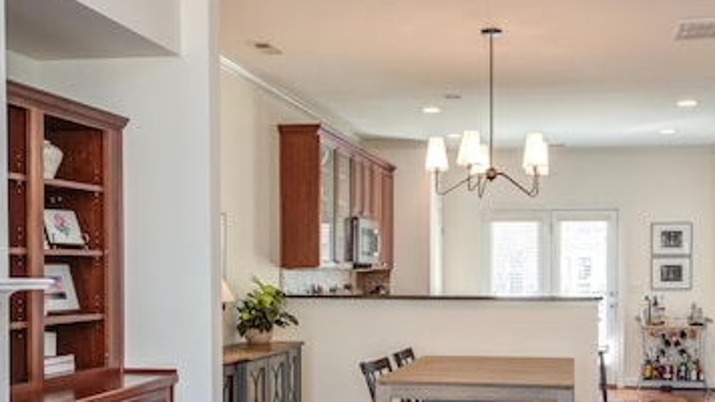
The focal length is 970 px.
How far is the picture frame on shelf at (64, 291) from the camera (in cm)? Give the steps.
Opposite edges: (61, 263), (61, 312)
True size ≈ 20.1 cm
Apparent size = 312 − 263 = 49 px
Distance from the camera = focal length × true size / apparent size = 970 × 20.1 / 49 = 397.9 cm
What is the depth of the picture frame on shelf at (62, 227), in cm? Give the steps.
Opposite edges: (44, 233), (84, 233)
True size ≈ 15.9 cm
Apparent size = 84 − 44 = 40 px
Distance from the camera = focal length × true size / apparent size = 970 × 15.9 / 40 = 385.6 cm
